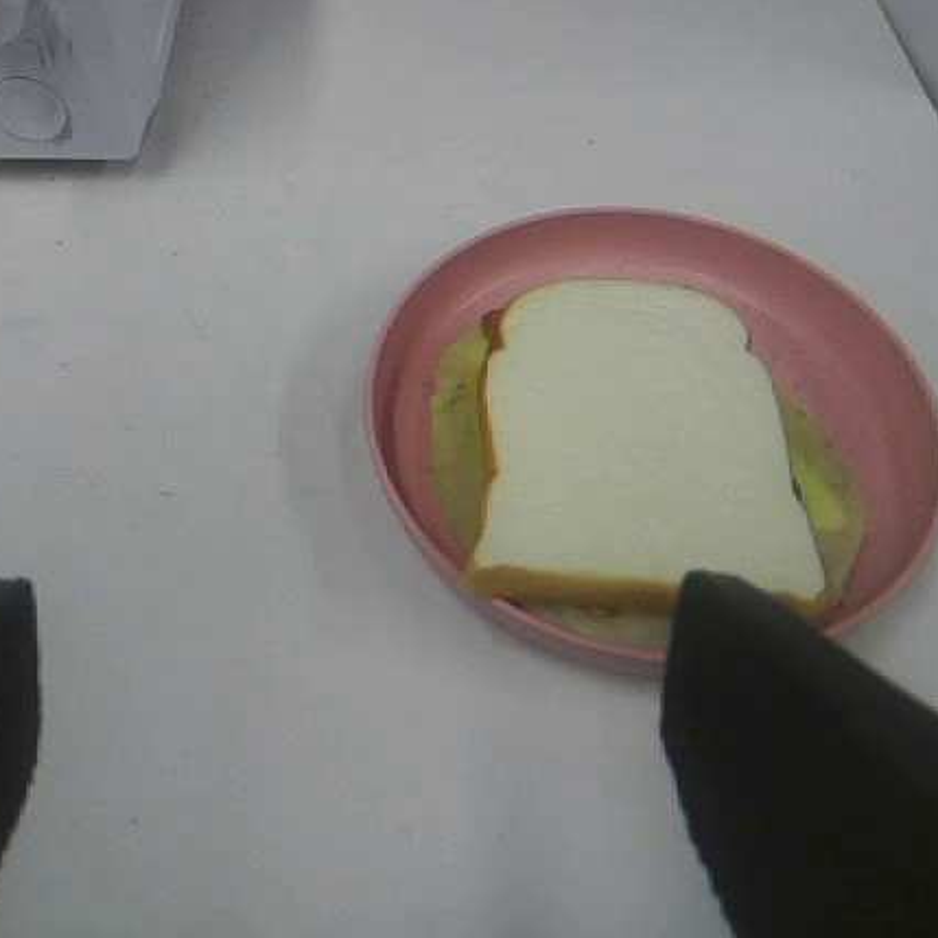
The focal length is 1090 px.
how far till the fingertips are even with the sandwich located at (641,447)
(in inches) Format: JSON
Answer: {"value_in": 9.0}
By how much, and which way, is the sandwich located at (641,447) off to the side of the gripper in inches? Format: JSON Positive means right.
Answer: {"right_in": 4.0}
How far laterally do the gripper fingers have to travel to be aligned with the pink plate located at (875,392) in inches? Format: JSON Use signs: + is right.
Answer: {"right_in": 8.1}
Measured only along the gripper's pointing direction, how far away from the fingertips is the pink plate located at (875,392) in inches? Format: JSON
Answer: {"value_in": 11.1}
